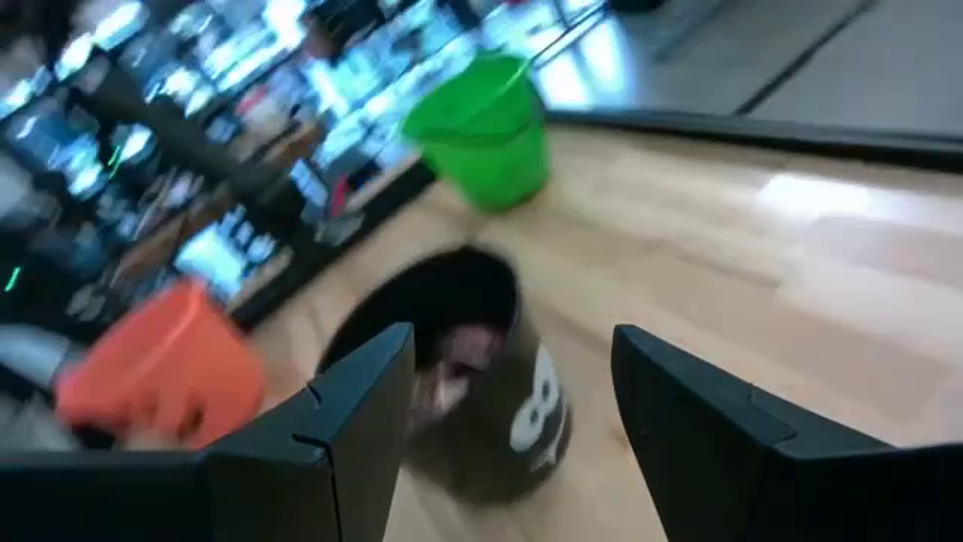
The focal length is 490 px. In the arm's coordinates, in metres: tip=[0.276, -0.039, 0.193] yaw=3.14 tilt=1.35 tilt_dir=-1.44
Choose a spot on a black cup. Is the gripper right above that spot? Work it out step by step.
Black cup: pixel (489, 450)
Going straight down, the gripper lands: below the picture
Gap right in the picture: about -0.084 m
Gap up in the picture: about 0.082 m
Picture right, in the arm's axes = (cos(yaw), sin(yaw)) = (cos(3.14), sin(3.14)) = (-1.000, 0.002)
Picture up, in the arm's axes = (-sin(yaw), cos(yaw)) = (-0.002, -1.000)
Move = gap right * picture right + gap up * picture up = -0.084 * (-1.000, 0.002) + 0.082 * (-0.002, -1.000) = (0.084, -0.082) m
New position = tip + move = (0.276, -0.039) + (0.084, -0.082) = (0.360, -0.121) m
Distance to move = sqrt(0.084^2 + (-0.082)^2) = 0.117 m
Lined up (within 0.02 m)? 0.117 >= 0.02, so no
